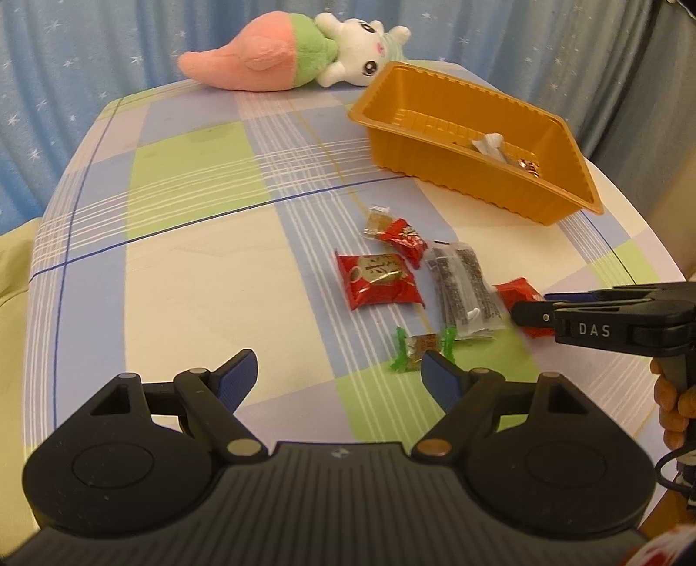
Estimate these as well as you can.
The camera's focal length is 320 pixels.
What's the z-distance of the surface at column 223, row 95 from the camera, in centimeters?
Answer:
44.1 cm
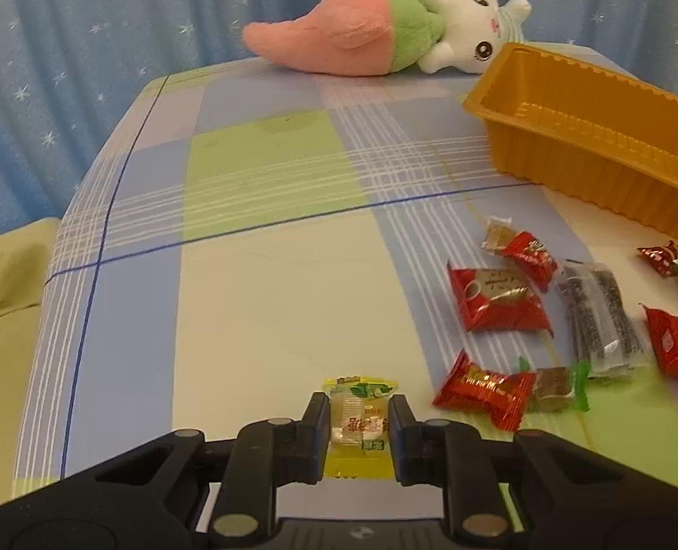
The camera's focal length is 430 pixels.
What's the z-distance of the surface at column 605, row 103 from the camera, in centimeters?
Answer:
38.2 cm
